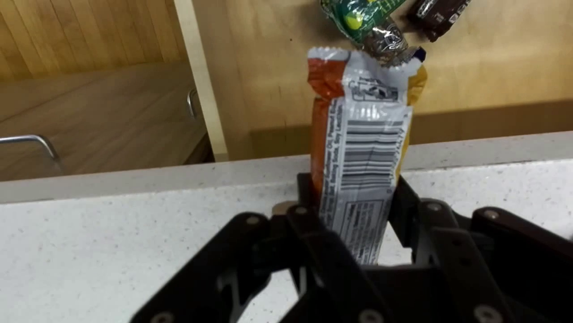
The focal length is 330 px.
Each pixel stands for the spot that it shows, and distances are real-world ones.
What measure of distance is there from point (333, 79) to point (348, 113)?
0.048 feet

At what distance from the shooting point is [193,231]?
0.232 m

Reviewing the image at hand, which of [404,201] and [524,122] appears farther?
[524,122]

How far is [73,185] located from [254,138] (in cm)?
17.7

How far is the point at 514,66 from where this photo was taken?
1.024 feet

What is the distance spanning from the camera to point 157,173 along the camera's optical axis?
0.243 metres

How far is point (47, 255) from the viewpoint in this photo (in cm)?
25.3

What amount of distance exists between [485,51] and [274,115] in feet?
0.698

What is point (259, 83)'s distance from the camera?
33.7 cm

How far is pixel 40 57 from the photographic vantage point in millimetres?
1060

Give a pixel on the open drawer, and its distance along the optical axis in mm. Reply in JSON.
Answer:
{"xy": [268, 85], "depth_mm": 337}

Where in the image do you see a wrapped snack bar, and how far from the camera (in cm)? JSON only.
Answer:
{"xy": [366, 154], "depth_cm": 13.8}

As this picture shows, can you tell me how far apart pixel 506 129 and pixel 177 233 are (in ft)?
1.099

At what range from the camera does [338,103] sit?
0.130 metres

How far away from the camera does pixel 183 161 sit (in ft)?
0.986

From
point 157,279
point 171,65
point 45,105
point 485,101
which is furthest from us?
point 171,65

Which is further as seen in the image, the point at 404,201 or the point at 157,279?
the point at 157,279

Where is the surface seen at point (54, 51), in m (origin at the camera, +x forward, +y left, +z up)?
(1.048, 0.753, 0.339)

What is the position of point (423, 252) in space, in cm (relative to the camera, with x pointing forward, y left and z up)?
(11.0, -4.5, -3.2)
